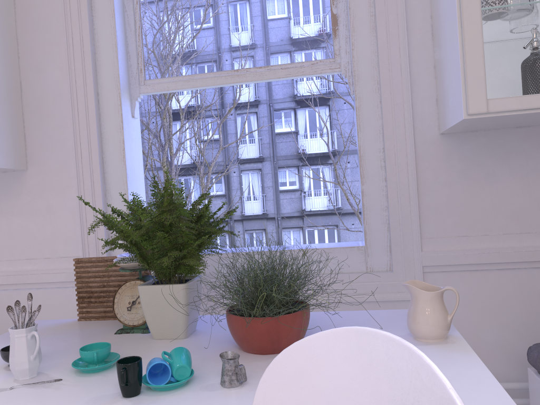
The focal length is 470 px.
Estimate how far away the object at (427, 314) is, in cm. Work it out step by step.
Opposite edges: (424, 282), (424, 341)
True span ≈ 16.4 cm
Apparent span = 341 − 282 = 59 px
Distance from the camera = focal length × true span ÷ apparent span = 470 × 16.4 ÷ 59 = 130.6 cm
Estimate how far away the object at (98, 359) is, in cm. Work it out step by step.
Opposite edges: (73, 367), (117, 353)
True span ≈ 12.1 cm
Apparent span = √((117 − 73)² + (367 − 353)²) = 46 px
Distance from the camera = focal length × true span ÷ apparent span = 470 × 12.1 ÷ 46 = 123.6 cm
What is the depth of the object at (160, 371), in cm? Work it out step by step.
Opposite edges: (158, 357), (158, 385)
True span ≈ 6.4 cm
Apparent span = 385 − 357 = 28 px
Distance from the camera = focal length × true span ÷ apparent span = 470 × 6.4 ÷ 28 = 107.4 cm
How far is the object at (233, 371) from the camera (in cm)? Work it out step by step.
Opposite edges: (233, 351), (233, 387)
True span ≈ 8.2 cm
Apparent span = 387 − 351 = 36 px
Distance from the camera = focal length × true span ÷ apparent span = 470 × 8.2 ÷ 36 = 107.1 cm
